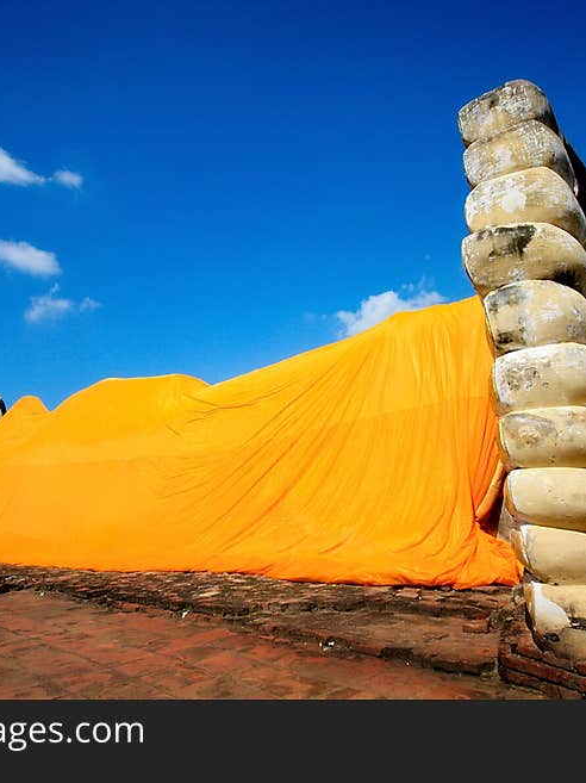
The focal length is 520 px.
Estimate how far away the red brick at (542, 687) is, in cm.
179.8
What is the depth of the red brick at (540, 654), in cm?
183.3
